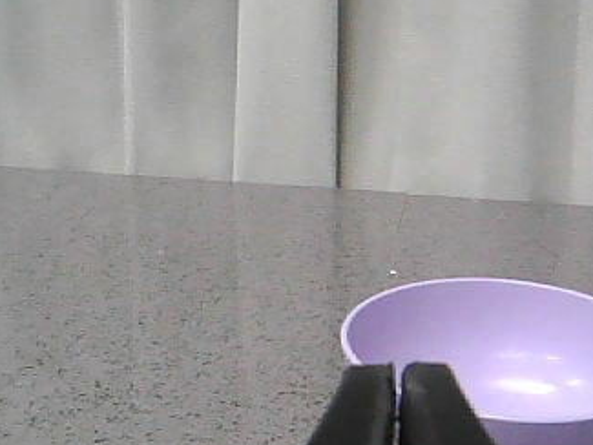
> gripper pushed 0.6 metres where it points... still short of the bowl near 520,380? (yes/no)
No
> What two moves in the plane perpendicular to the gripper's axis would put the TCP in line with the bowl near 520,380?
Right: 0.057 metres and down: 0.152 metres
